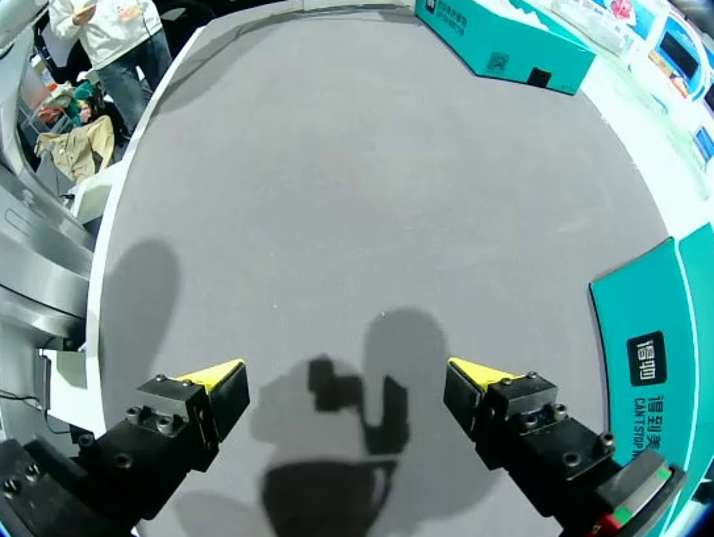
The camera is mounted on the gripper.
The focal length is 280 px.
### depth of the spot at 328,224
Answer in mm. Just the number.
278

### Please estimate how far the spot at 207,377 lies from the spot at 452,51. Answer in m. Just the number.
0.641

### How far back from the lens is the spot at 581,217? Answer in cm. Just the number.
28.5

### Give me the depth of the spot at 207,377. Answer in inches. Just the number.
3.3

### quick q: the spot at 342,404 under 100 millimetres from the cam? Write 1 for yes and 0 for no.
0

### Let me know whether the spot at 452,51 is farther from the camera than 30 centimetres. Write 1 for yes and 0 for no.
1

